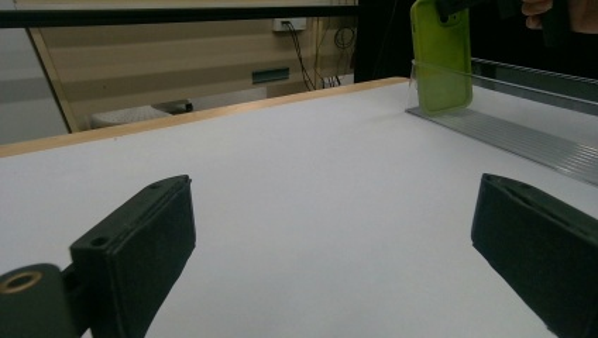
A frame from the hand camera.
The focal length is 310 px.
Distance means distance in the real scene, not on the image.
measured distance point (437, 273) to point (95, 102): 142 cm
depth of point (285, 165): 31 cm
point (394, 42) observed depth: 141 cm
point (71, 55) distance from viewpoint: 112 cm
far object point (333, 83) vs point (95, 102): point (333, 83)
